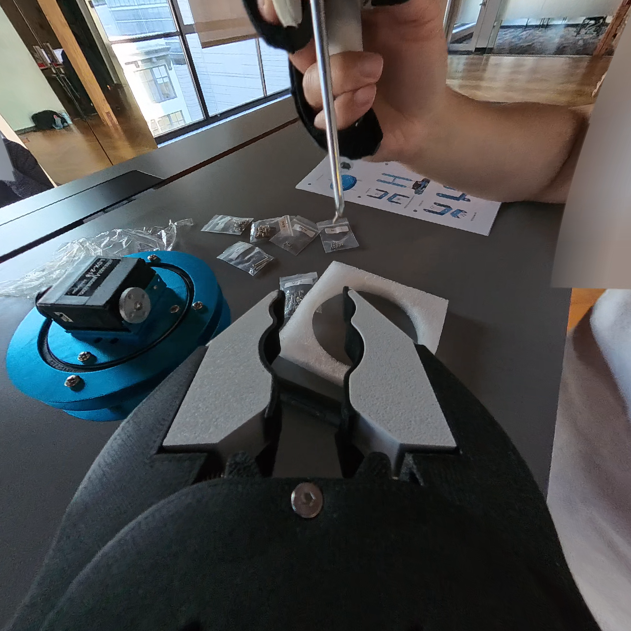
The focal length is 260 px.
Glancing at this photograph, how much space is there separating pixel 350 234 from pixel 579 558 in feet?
1.05

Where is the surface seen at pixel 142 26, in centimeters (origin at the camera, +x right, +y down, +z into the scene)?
(-176.4, -295.5, 270.4)

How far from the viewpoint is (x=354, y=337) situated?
0.333 ft

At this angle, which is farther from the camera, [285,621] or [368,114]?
[368,114]

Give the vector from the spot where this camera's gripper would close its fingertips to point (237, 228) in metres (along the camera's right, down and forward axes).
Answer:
(-0.104, -0.101, 0.200)

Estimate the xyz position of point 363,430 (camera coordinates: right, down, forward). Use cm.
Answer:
(1.2, 3.0, 6.9)

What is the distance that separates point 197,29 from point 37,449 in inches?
169.10

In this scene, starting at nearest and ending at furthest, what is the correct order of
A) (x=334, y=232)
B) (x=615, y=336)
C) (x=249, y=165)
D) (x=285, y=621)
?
1. (x=285, y=621)
2. (x=615, y=336)
3. (x=334, y=232)
4. (x=249, y=165)

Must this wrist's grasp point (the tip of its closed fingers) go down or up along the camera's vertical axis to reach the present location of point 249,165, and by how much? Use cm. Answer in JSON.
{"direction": "up", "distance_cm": 26.2}

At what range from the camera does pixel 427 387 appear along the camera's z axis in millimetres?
77

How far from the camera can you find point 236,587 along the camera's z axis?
0.133 feet

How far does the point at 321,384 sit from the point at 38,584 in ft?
0.57

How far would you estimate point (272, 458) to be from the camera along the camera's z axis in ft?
0.57

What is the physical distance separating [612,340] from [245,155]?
0.59m

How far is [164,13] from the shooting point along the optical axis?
2.80 meters

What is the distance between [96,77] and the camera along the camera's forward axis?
6.913ft

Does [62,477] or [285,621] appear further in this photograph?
[62,477]

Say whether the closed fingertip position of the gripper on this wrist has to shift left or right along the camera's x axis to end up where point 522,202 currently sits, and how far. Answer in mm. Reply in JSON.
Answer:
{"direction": "right", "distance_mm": 278}

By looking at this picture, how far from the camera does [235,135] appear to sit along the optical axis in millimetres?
604

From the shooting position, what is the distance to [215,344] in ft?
0.31

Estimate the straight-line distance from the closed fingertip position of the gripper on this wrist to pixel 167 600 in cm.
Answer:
12.9

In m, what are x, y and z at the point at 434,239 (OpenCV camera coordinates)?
(0.144, -0.092, 0.320)

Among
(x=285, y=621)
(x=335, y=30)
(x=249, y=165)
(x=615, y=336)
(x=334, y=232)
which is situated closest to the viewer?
(x=285, y=621)

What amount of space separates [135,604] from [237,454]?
2.6 cm

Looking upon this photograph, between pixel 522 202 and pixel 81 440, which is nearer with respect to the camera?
pixel 81 440

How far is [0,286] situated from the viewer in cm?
29.6

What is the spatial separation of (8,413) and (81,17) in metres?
3.18
